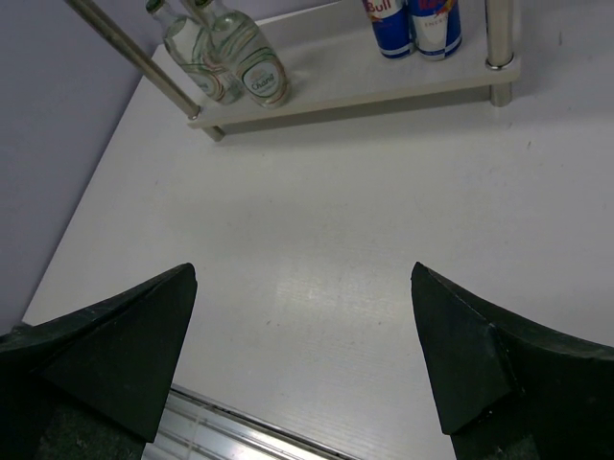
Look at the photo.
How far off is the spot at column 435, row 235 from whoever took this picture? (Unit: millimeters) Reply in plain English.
Looks like 438 mm.
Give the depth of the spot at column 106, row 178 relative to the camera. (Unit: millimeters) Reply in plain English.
793 mm from the camera.
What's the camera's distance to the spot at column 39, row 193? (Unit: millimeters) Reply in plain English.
About 740 mm from the camera.
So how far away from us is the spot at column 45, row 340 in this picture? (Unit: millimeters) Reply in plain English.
Roughly 73 mm.
